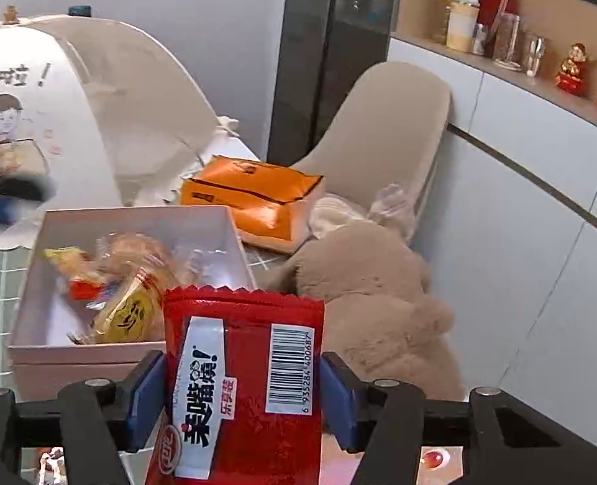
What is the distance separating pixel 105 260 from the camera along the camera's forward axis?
0.40 metres

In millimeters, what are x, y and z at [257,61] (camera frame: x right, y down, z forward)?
(-185, -894, 2153)

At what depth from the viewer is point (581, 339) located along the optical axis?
2.968ft

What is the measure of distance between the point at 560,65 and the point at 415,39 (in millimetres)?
456

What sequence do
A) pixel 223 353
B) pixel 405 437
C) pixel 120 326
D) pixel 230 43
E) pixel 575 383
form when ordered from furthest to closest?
pixel 230 43, pixel 575 383, pixel 120 326, pixel 223 353, pixel 405 437

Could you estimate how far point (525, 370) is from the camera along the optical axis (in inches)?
41.90

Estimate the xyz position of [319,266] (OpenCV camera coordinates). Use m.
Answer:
(0.018, 0.021, 0.397)

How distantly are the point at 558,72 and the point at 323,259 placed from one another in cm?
112.6

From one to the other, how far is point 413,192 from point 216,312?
1.16 meters

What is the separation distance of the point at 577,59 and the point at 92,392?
52.66 inches

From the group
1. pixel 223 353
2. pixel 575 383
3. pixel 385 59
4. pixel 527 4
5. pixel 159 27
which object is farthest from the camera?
pixel 159 27

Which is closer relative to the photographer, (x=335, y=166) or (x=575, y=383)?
(x=575, y=383)

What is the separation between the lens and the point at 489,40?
1247 millimetres

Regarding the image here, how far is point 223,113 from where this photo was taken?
2.23 m

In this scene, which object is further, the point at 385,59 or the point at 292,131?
the point at 292,131

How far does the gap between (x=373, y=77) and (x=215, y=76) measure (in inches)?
40.72

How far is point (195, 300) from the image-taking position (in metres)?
0.12

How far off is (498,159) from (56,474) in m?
1.14

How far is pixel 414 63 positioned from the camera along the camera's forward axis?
4.280 ft

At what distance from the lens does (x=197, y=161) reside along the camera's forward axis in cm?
75.0

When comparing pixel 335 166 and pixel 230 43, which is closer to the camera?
pixel 335 166

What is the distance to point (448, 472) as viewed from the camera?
250 millimetres

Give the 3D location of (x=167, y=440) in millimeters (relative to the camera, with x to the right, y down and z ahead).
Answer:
(-32, 51, 106)
